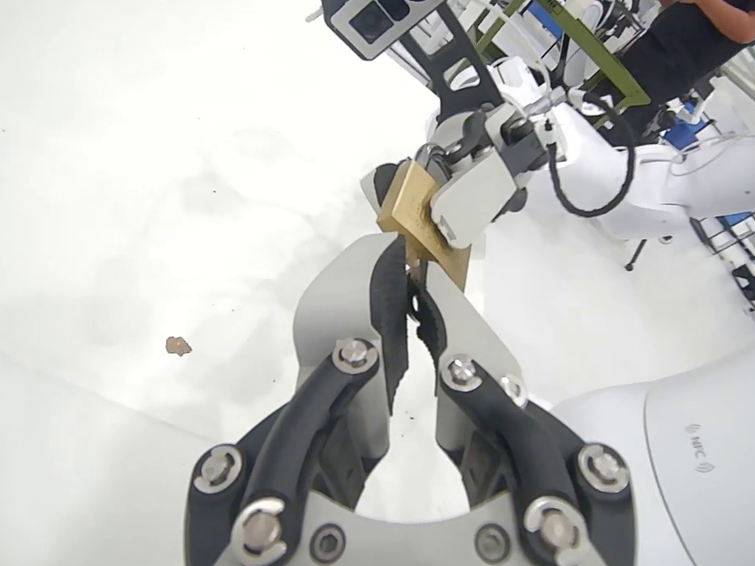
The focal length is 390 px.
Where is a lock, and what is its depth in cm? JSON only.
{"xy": [415, 212], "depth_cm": 13.3}
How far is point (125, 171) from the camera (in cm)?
25.9
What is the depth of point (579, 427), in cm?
38.9
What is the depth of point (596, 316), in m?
2.19
